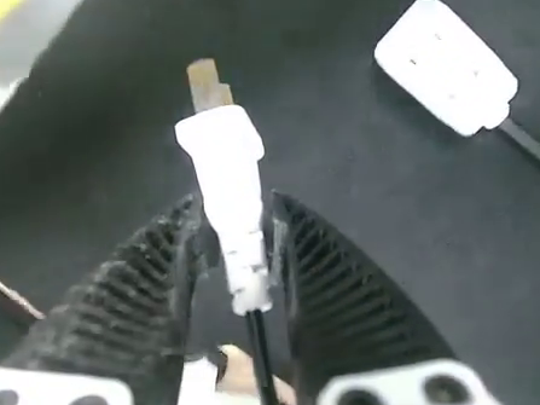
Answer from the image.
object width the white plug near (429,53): 0.032 metres
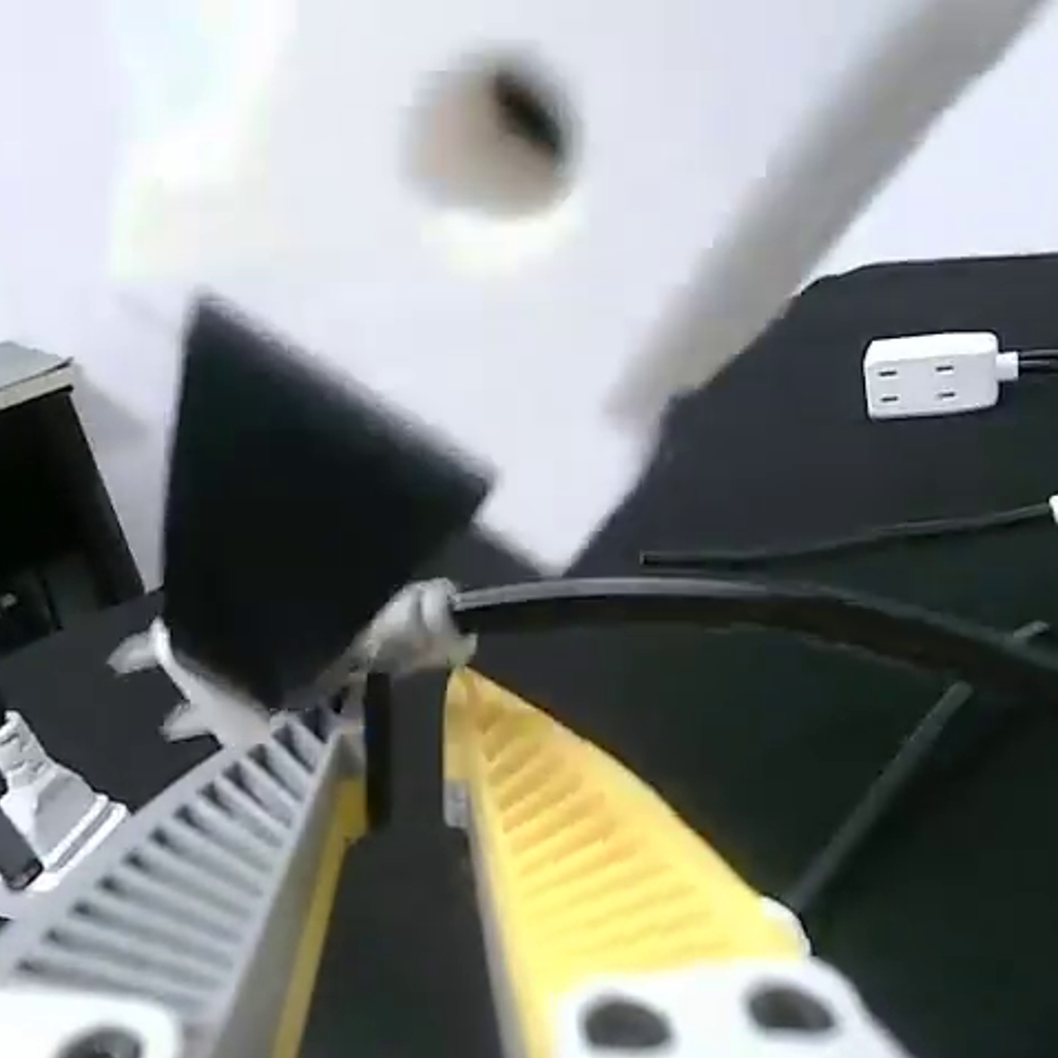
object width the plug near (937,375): 0.031 metres
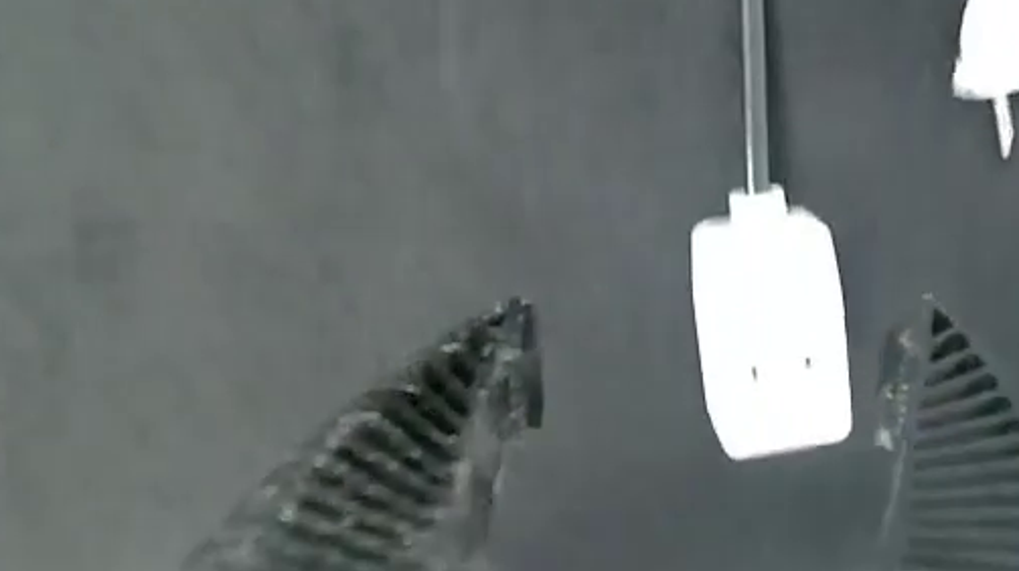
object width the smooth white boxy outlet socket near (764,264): 0.034 metres
